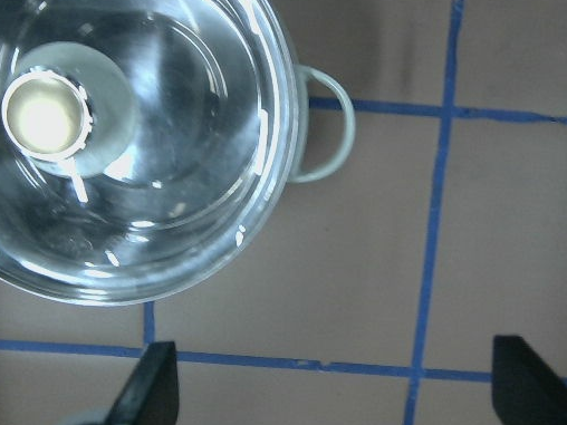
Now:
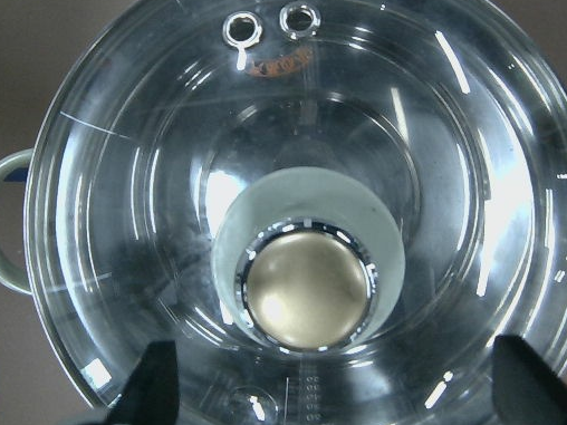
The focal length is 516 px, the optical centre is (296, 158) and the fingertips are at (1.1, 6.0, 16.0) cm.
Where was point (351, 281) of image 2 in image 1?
[70, 110]
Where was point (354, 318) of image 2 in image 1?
[71, 134]
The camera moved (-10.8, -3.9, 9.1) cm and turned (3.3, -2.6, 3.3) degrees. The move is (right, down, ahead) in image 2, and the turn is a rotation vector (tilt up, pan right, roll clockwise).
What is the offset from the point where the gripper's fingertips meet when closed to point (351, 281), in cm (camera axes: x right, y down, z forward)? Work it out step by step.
Match in image 1: (70, 110)
Lens distortion: small
With the camera's turn undone = (70, 110) rotated by (-3.3, 2.6, -3.3) degrees = (97, 153)
Disparity in x = 97 - 351 = -254 px
Pixels from centre = 97 - 296 = -199 px
Depth = (focal length * move right - pixels from centre * move ahead) / disparity = (516 * (-10.8) - (-199) * 9.1) / (-254) = (-5572.8 - (-1810.9)) / (-254) = -3761.9 / (-254) = 14.8 cm
Right of the camera = (x - centre x) * depth / focal length = (351 - 296) * 14.8 / 516 = 1.6 cm
Down from the camera = (y - centre y) * depth / focal length = (281 - 158) * 14.8 / 516 = 3.5 cm
From the fingertips = (right, down, depth) - fingertips = (1.6, 3.5, 14.8) - (1.1, 6.0, 16.0) = (0.5, -2.5, -1.2) cm
Is that point where the fingertips would close? no
